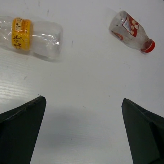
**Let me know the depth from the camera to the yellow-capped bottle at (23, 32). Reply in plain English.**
The image puts the yellow-capped bottle at (23, 32) at a depth of 243 millimeters.

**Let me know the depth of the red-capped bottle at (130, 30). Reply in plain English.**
The image puts the red-capped bottle at (130, 30) at a depth of 372 millimeters.

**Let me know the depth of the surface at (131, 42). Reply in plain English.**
The image puts the surface at (131, 42) at a depth of 396 millimeters.

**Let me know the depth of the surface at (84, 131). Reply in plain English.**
The image puts the surface at (84, 131) at a depth of 325 millimeters.

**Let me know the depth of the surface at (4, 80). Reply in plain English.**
The image puts the surface at (4, 80) at a depth of 272 millimeters.

